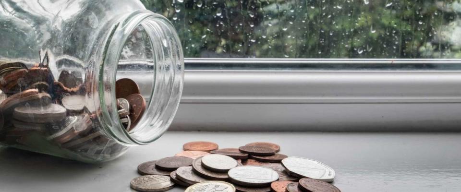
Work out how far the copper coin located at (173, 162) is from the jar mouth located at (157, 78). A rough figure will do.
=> ~0.05 m
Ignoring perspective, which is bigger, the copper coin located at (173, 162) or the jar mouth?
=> That would be the jar mouth.
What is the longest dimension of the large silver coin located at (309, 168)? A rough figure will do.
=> 0.03 m end to end.
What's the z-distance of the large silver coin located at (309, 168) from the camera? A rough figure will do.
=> Around 0.36 m.
